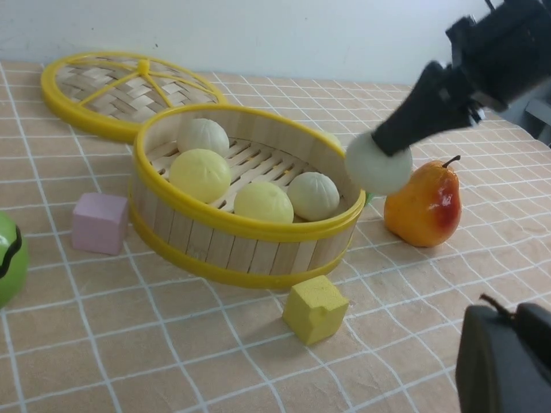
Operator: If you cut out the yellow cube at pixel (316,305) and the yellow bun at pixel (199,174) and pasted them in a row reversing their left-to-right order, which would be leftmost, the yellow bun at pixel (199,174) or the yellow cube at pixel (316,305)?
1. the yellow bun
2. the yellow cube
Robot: 2
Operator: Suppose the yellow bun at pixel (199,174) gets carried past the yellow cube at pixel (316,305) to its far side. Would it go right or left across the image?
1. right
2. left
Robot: 1
